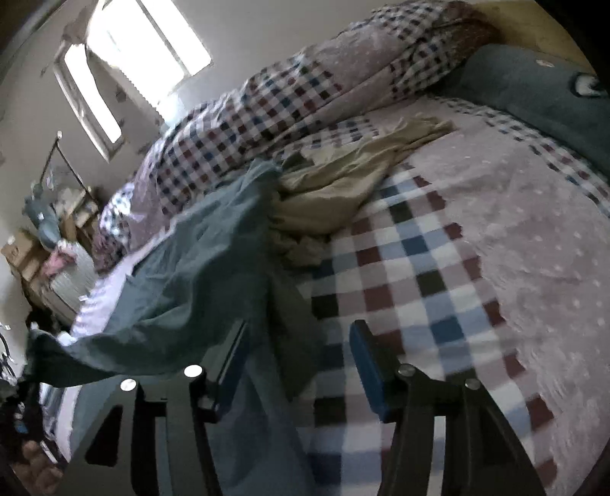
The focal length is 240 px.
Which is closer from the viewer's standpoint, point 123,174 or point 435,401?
point 435,401

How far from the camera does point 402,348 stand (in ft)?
0.529

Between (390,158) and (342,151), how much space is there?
0.416ft

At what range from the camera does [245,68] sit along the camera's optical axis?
0.788 m

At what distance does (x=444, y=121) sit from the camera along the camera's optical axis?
326 mm

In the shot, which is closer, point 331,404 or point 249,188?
point 331,404

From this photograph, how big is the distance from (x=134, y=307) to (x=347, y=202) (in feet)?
1.335

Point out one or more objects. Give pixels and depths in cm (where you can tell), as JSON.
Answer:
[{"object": "beige garment", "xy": [343, 179], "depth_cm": 30.7}, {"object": "dark pillow", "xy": [534, 88]}, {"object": "bed", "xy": [477, 237], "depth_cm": 18.5}]

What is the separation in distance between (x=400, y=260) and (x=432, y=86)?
732mm

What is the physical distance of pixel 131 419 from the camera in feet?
0.148

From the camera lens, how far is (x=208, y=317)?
18.6 centimetres

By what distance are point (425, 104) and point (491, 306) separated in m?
0.633

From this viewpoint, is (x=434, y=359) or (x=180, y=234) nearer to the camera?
(x=434, y=359)

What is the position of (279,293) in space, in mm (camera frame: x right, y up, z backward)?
(-17, -22, -185)

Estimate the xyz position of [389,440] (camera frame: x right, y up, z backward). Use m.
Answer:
(0.057, -0.112, -0.111)

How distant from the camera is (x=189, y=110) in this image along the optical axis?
0.912 meters

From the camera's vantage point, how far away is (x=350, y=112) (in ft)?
1.766

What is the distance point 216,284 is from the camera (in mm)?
188
